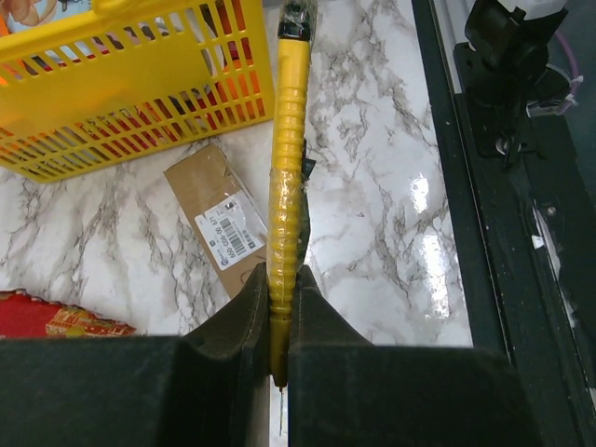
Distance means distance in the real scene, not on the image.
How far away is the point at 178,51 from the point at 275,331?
38.8 cm

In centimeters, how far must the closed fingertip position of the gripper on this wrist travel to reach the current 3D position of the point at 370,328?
28.8

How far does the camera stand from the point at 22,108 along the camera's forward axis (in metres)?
0.405

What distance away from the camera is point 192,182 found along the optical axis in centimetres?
43.4

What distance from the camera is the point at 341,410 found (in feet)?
0.096

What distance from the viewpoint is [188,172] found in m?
0.440

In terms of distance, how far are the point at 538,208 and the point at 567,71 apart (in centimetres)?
22.4

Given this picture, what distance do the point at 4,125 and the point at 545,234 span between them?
643 millimetres

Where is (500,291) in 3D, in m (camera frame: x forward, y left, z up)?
(0.405, -0.224, -0.071)

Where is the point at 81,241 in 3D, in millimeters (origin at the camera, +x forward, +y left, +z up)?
(509, 308, -19)

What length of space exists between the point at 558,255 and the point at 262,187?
36.6cm

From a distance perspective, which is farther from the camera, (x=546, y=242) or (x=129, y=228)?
(x=129, y=228)

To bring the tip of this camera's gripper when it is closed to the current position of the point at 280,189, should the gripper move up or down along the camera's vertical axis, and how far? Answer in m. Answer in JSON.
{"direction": "up", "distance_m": 0.030}

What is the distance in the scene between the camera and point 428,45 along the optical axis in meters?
0.561

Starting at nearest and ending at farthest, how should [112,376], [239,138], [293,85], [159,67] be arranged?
[112,376]
[293,85]
[159,67]
[239,138]

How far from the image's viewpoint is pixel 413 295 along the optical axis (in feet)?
1.362

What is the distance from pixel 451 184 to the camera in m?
0.471

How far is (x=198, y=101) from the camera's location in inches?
18.43

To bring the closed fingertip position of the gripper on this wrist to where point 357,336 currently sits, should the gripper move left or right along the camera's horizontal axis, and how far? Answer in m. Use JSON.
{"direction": "right", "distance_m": 0.019}

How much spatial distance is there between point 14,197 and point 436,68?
0.675 metres

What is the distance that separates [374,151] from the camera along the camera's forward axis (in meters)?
0.498

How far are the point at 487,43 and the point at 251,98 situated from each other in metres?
0.283

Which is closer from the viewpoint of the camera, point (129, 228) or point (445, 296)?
point (445, 296)

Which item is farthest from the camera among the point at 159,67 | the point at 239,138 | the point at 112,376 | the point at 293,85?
the point at 239,138

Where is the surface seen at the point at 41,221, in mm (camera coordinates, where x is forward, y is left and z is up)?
(534, 383, 10)

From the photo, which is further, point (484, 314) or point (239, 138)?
point (239, 138)

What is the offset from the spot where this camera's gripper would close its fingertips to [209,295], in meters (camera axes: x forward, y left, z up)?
(0.301, 0.105, -0.065)
